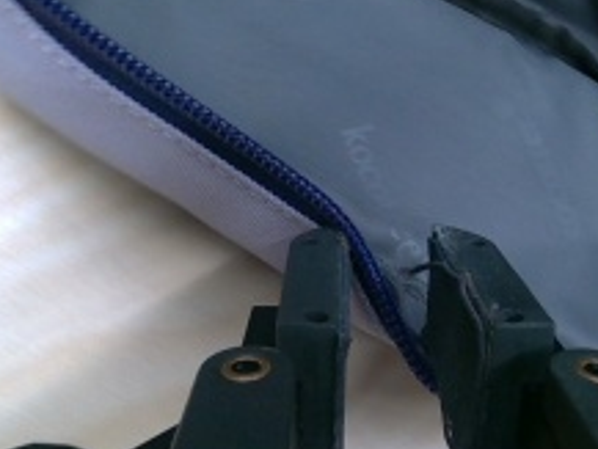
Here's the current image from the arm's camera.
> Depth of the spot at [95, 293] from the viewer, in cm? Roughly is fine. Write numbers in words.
thirteen centimetres
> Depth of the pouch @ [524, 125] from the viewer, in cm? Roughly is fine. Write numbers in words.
seventeen centimetres
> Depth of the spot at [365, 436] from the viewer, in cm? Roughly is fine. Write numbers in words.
thirteen centimetres
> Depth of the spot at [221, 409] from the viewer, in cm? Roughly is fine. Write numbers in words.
six centimetres
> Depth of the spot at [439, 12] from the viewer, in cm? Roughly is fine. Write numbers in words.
eighteen centimetres
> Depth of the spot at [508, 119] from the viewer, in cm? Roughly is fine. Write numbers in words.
seventeen centimetres
